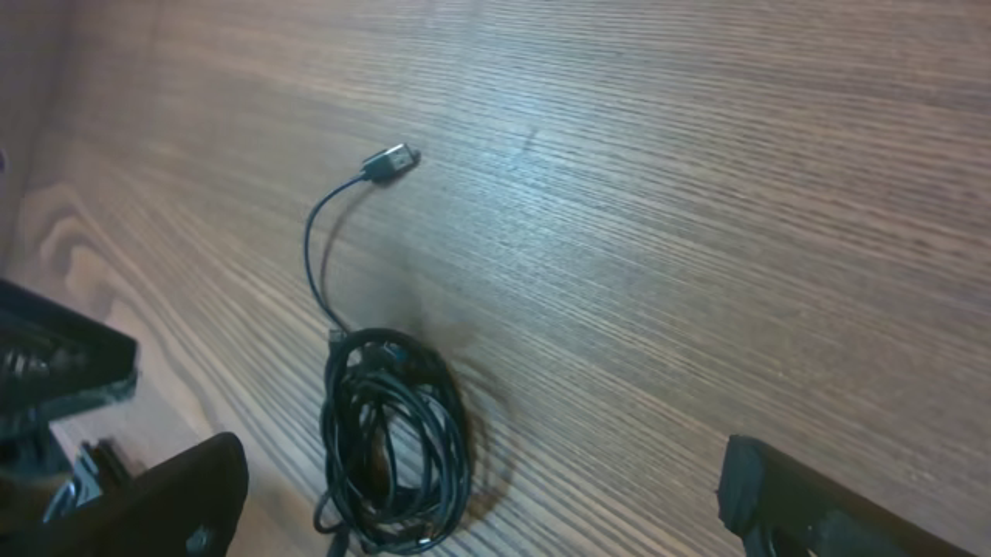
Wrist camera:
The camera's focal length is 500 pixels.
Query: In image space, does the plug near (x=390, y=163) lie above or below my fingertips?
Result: above
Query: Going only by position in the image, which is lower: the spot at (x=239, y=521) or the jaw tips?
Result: the spot at (x=239, y=521)
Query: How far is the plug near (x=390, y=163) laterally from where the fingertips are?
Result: 6.1 centimeters to the left
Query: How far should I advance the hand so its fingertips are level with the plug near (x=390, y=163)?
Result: around 22.8 centimeters
